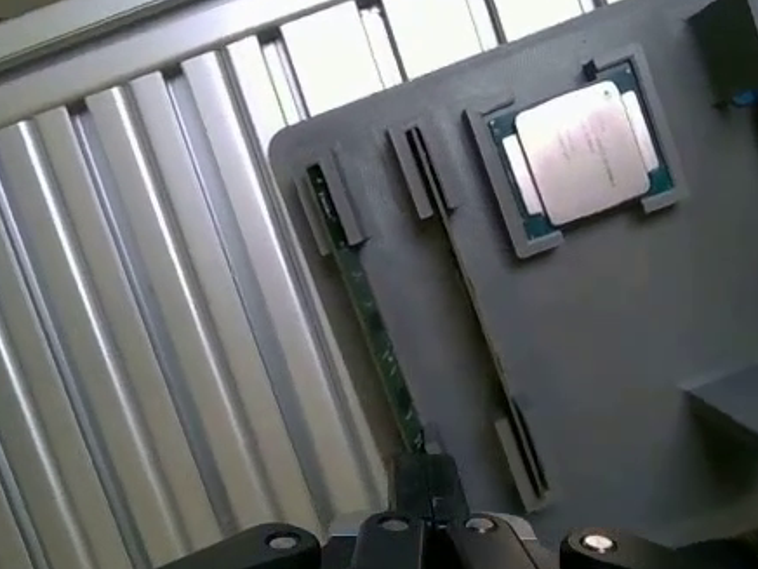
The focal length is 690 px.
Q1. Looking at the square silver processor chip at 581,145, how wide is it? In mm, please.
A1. ~38 mm

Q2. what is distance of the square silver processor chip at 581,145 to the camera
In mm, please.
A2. ~238 mm

